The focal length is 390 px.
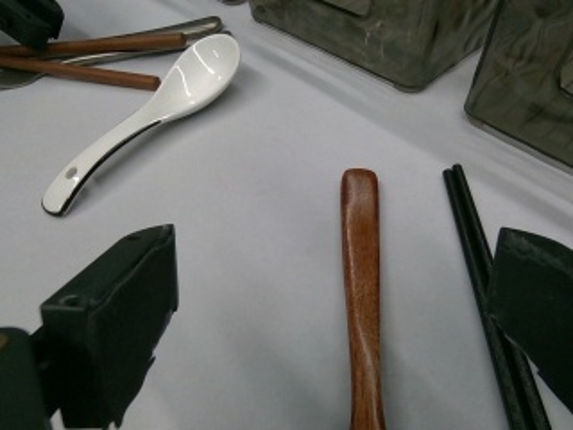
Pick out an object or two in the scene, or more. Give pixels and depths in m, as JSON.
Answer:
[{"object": "white ceramic spoon", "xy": [156, 99], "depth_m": 0.213}, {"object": "wooden handle", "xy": [362, 260], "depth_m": 0.143}]

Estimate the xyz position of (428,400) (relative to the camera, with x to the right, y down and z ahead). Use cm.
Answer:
(4.3, 5.6, 11.7)

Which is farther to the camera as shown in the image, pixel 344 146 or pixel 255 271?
pixel 344 146

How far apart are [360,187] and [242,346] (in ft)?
0.262

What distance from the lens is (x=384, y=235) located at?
15.6 centimetres

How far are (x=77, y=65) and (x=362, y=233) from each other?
22.9 centimetres

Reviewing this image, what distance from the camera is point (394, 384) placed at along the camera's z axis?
0.121 meters

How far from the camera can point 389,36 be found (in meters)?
0.201

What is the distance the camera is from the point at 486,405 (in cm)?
11.4

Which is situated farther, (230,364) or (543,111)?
(543,111)

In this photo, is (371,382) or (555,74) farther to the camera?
(555,74)

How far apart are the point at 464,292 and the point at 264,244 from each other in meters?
0.077

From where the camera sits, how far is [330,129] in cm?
19.9

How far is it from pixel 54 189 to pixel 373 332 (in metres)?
0.154

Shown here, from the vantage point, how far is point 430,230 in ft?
0.508

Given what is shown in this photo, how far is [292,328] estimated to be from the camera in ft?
0.442

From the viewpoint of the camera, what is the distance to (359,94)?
215 mm

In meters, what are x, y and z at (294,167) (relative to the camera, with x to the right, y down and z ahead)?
(0.004, -0.022, 0.184)
